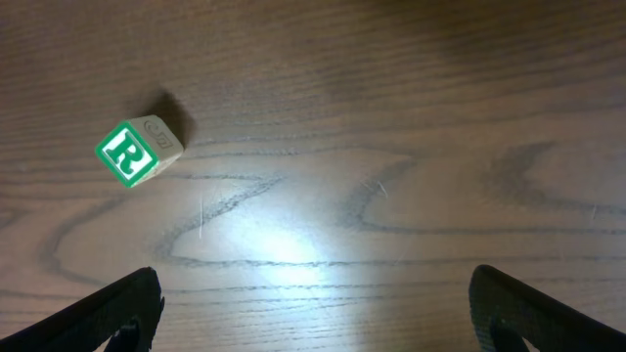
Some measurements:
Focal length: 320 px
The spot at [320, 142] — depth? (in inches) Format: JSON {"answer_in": 7.7}
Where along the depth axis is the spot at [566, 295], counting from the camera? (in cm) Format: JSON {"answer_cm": 20.6}
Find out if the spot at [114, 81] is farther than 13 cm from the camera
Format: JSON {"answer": true}
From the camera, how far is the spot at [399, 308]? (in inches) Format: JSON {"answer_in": 8.7}
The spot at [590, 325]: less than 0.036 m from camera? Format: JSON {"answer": false}
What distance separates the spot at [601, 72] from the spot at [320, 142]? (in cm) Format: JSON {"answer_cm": 15.7}
